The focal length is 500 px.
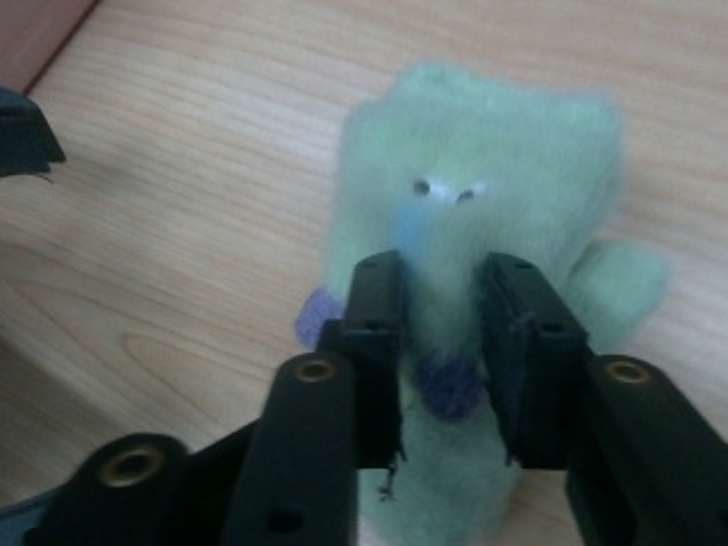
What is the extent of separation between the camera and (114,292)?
0.583ft

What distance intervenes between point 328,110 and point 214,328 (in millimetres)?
88

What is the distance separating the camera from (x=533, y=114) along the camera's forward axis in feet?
0.32

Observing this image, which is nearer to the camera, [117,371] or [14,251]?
[117,371]

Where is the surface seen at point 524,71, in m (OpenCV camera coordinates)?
(0.058, -0.073, 0.175)

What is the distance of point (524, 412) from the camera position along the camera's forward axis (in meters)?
0.07

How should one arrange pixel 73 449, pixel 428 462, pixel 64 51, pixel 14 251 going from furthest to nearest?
pixel 64 51, pixel 14 251, pixel 73 449, pixel 428 462

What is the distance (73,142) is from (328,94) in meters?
0.10

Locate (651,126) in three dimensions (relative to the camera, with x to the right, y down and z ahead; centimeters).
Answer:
(9.6, -4.9, 15.9)

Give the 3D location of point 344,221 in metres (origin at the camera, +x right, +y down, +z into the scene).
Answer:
(-0.004, -0.011, 0.104)

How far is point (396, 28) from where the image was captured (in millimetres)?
191

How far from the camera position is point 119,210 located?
188mm

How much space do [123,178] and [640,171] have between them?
18.4cm

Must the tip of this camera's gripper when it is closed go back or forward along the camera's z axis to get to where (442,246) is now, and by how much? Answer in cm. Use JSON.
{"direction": "back", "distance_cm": 1.9}

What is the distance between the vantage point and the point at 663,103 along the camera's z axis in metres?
0.16

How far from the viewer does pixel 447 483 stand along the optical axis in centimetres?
9.0

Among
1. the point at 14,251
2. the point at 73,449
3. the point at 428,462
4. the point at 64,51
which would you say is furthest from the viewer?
the point at 64,51

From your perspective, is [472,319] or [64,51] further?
[64,51]

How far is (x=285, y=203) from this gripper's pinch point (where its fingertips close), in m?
0.08

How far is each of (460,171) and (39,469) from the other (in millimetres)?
162

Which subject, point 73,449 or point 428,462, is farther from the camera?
point 73,449

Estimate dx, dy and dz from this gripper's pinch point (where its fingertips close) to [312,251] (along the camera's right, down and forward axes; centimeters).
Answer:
(-3.2, -1.4, 5.7)

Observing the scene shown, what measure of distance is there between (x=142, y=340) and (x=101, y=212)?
2.13 inches

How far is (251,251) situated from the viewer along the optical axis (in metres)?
0.17

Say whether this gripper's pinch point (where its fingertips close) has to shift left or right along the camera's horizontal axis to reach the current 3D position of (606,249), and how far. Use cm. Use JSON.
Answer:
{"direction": "right", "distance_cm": 4.5}

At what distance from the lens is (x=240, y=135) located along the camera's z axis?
7.41 inches

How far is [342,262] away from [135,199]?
0.386ft
